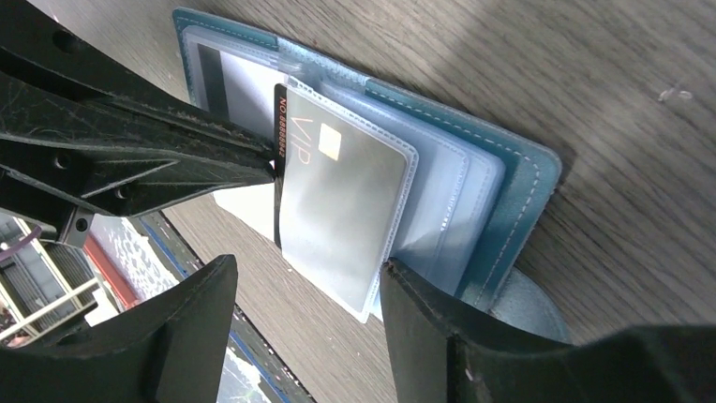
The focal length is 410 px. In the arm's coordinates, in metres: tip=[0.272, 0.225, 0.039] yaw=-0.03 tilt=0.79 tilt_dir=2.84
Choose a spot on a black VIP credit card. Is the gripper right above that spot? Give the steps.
Black VIP credit card: at (342, 201)
Where the gripper would land: (335, 241)
Gap right in the image ≈ 0.002 m
Gap up in the image ≈ 0.022 m
Image right, in the arm's axes = (cos(yaw), sin(yaw)) = (cos(-0.03), sin(-0.03)) = (1.000, -0.030)
Image up, in the arm's axes = (-sin(yaw), cos(yaw)) = (0.030, 1.000)
Move = gap right · image right + gap up · image up = 0.002 · (1.000, -0.030) + 0.022 · (0.030, 1.000) = (0.003, 0.022) m
Target = tip + move = (0.272, 0.225) + (0.003, 0.022) = (0.275, 0.247) m
Length of the move = √(0.003² + 0.022²) = 0.022 m
Lined up (within 0.02 m)? 0.022 ≥ 0.02, so no
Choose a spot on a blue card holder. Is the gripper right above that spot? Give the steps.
Blue card holder: at (521, 192)
Where the gripper would land: (335, 241)
Gap right in the image ≈ 0.056 m
Gap up in the image ≈ 0.050 m
Image right, in the arm's axes = (cos(yaw), sin(yaw)) = (cos(-0.03), sin(-0.03)) = (1.000, -0.030)
Image up, in the arm's axes = (-sin(yaw), cos(yaw)) = (0.030, 1.000)
Move = gap right · image right + gap up · image up = 0.056 · (1.000, -0.030) + 0.050 · (0.030, 1.000) = (0.058, 0.048) m
Target = tip + move = (0.272, 0.225) + (0.058, 0.048) = (0.330, 0.273) m
Length of the move = √(0.058² + 0.048²) = 0.075 m
Lined up (within 0.02 m)? 0.075 ≥ 0.02, so no
